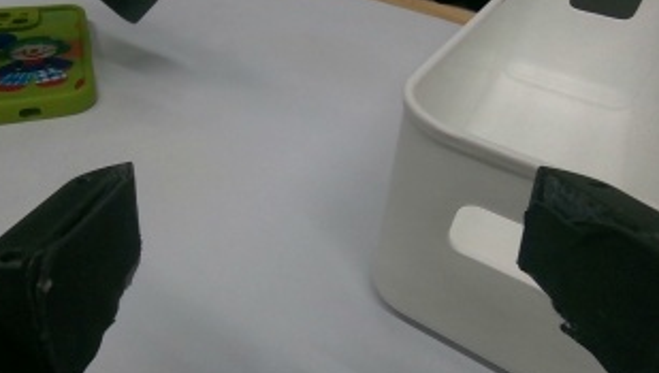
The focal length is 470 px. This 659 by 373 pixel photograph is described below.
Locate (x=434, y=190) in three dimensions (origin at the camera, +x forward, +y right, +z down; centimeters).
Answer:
(14.1, 3.0, 0.1)

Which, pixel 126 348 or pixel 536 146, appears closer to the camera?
pixel 126 348

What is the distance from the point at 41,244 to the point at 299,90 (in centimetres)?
26.8

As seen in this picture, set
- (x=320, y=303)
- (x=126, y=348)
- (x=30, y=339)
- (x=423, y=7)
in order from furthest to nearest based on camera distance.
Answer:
(x=423, y=7) > (x=320, y=303) > (x=126, y=348) > (x=30, y=339)

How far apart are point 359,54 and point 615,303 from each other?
12.51 inches

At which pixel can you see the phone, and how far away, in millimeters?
[30,65], 284 millimeters

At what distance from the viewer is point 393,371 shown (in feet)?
0.58

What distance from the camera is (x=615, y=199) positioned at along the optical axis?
0.08 metres

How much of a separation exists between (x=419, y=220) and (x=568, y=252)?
7.0cm

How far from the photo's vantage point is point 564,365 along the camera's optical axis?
15.9 cm

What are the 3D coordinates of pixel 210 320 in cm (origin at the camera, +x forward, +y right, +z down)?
(18.3, -4.8, 5.3)

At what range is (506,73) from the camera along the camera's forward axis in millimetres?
355

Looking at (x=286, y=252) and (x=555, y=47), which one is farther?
(x=555, y=47)

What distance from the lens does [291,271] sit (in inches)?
8.05

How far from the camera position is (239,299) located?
7.54 inches

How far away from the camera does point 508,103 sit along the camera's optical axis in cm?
32.9

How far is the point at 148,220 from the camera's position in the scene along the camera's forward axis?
217 mm

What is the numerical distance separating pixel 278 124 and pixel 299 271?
11.1 cm
